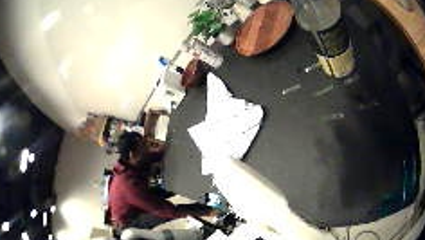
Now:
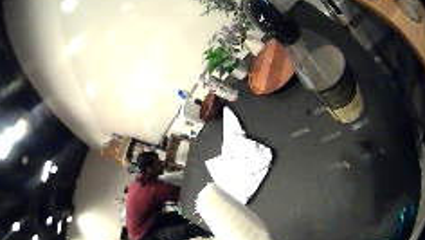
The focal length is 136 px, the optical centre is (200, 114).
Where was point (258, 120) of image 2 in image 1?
[246, 80]
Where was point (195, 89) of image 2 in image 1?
[177, 56]
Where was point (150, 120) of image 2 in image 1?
[127, 95]
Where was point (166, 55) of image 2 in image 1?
[147, 21]
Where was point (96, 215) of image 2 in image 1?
[78, 201]
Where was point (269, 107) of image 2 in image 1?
[257, 67]
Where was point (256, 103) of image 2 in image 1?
[244, 65]
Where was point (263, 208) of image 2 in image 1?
[256, 167]
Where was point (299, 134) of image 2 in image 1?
[290, 91]
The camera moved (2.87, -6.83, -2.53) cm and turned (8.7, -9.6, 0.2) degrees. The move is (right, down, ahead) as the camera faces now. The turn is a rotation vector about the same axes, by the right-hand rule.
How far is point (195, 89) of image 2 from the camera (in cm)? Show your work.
In image 1: (177, 56)
Lens distortion: small
With the camera's turn undone = (177, 56) rotated by (-8.7, 9.6, -0.2) degrees = (200, 80)
Disparity in y = 80 − 89 = -9 px, too small to triangulate
Depth ≈ 114.8 cm
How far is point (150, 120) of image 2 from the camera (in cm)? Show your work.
In image 1: (127, 95)
Lens distortion: too large to triangulate
Depth ≈ 171.8 cm
